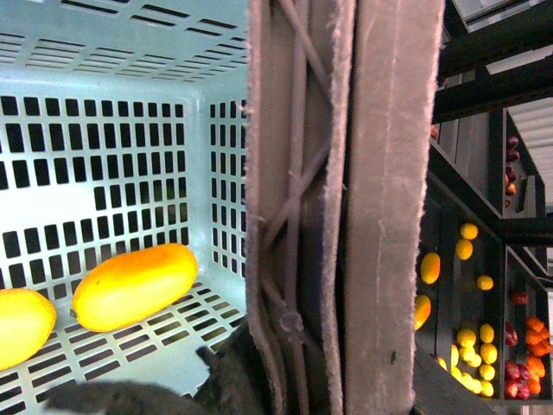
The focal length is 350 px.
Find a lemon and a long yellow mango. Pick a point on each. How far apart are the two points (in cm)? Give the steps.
Lemon: at (21, 325), depth ≈ 24.0 cm
Long yellow mango: at (133, 284), depth ≈ 28.4 cm
Offset in the image plane ≈ 6.4 cm
Depth offset = 28.4 − 24.0 = 4.4 cm
Total distance = √(offset in the image plane² + depth offset²) = √(6.4² + 4.4²) = 7.8 cm
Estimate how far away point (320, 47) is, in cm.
6.9
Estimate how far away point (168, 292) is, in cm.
30.4
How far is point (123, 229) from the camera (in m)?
0.319
